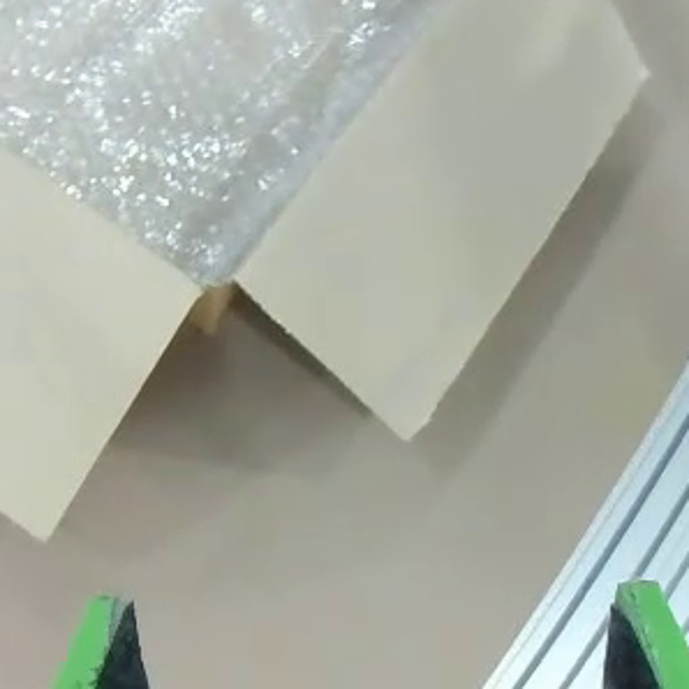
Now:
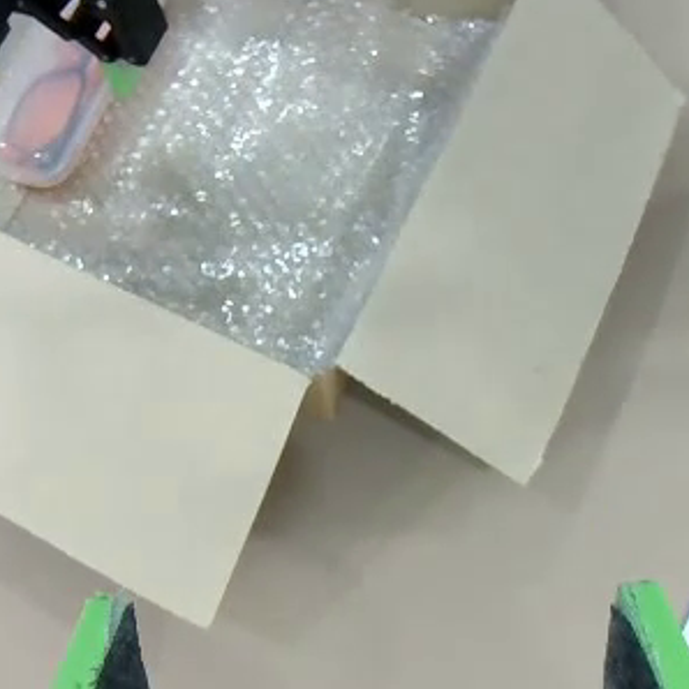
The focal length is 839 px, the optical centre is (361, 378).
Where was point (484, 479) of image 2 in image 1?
[363, 427]
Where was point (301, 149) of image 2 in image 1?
[234, 37]
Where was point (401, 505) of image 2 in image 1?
[270, 437]
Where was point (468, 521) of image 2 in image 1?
[337, 467]
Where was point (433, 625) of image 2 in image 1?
[284, 571]
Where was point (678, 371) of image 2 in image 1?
[583, 350]
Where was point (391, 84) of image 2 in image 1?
out of view
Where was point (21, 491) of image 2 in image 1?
out of view
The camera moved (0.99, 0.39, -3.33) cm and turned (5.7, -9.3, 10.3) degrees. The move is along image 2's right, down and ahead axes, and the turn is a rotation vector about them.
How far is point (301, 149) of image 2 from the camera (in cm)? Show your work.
In image 1: (234, 37)
Lens distortion: too large to triangulate
Depth by eye ≈ 46.0 cm
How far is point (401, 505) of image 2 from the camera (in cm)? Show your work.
In image 1: (270, 437)
Lens distortion: small
Corrected for the turn = (270, 437) rotated by (-5.7, 9.3, -10.3) degrees = (425, 524)
Shift in x = 425 - 401 = 24 px
Pixels from centre = 425 - 361 = 64 px
Depth = (focal length · move right - pixels from centre · move ahead) / shift = (839 · 0.99 - 64 · (-3.33)) / 24 = (830.61 - (-213.12)) / 24 = 1043.73 / 24 = 43.5 cm
